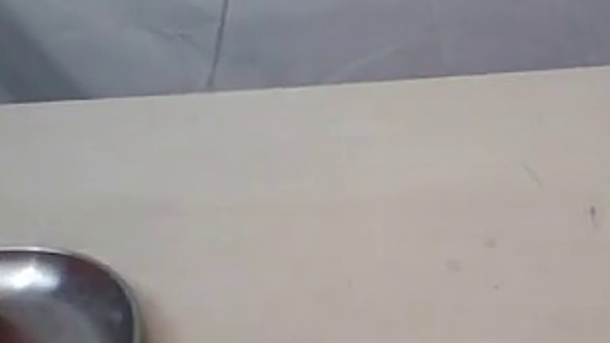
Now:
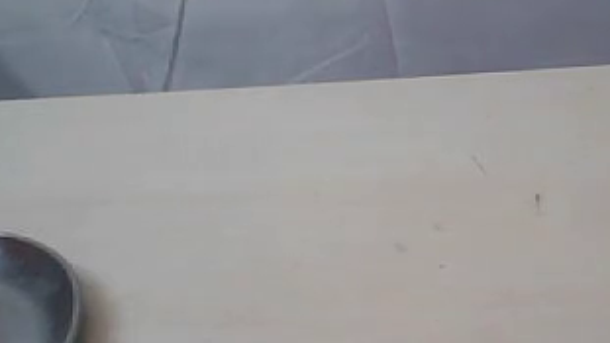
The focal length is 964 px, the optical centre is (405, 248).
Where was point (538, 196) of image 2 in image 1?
[593, 211]
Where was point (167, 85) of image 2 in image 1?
[212, 83]
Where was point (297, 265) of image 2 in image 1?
[351, 285]
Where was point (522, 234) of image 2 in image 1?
[578, 252]
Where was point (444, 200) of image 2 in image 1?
[497, 215]
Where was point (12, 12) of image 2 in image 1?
[59, 10]
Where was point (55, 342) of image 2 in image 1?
out of view
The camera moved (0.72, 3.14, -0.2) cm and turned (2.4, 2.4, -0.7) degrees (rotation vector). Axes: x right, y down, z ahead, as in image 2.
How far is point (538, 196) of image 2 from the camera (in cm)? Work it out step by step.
In image 1: (593, 211)
Lens distortion: small
Without the rotation = (593, 211) rotated by (-2.4, -2.4, 0.7) degrees = (551, 254)
Shift in y = 254 - 196 = 58 px
Pixels from centre = 254 - 248 = 6 px
Depth = (focal length · move down - pixels from centre · move ahead) / shift = (964 · 3.14 - 6 · (-0.2)) / 58 = (3026.96 - (-1.2)) / 58 = 3028.16 / 58 = 52.2 cm
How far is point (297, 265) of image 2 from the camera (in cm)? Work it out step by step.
In image 1: (351, 285)
Lens distortion: small
Without the rotation = (351, 285) rotated by (-2.4, -2.4, 0.7) degrees = (309, 325)
Shift in y = 325 - 265 = 60 px
Pixels from centre = 325 - 248 = 77 px
Depth = (focal length · move down - pixels from centre · move ahead) / shift = (964 · 3.14 - 77 · (-0.2)) / 60 = (3026.96 - (-15.4)) / 60 = 3042.36 / 60 = 50.7 cm
